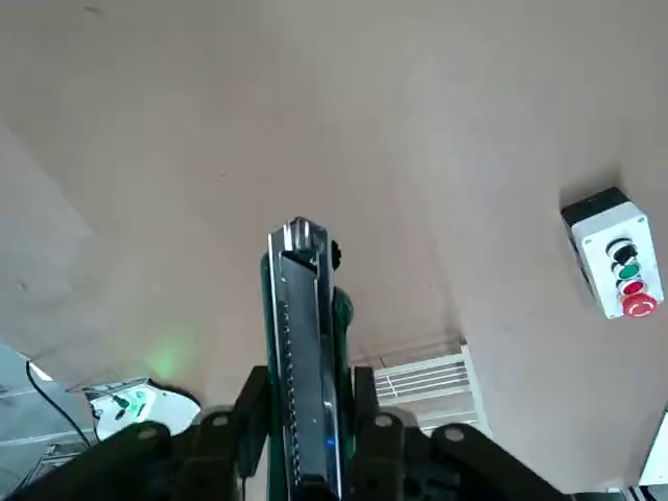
1. the depth at the utility knife at (307, 344) (centimeters)? No need to be exact. Write numbers in words.
Fourteen centimetres
2. depth of the spot at pixel (455, 293) relative to the spot at pixel (285, 24), how much more
Report lengths in centimeters. No need to be exact. Write numbers in words.
Twenty-three centimetres
3. I'd like the distance from the camera to the spot at pixel (589, 426). Report lengths in centimeters. No need to be exact. Write numbers in words.
Eighty-seven centimetres
4. Estimate depth: the spot at pixel (528, 280). Report lengths in centimeters. No need to be exact. Write numbers in words.
Sixty centimetres
5. Work out which of the spot at pixel (30, 211) and the spot at pixel (530, 69) is closer to the camera.
The spot at pixel (530, 69)
6. Depth estimate for the spot at pixel (371, 378), please. Report lengths in centimeters. No need to be exact. Write numbers in words.
Fourteen centimetres
7. Let me check the distance from the spot at pixel (589, 426) to the utility knife at (307, 344). Report lengths in centimeters. No need to be exact. Write numbers in words.
Ninety-seven centimetres
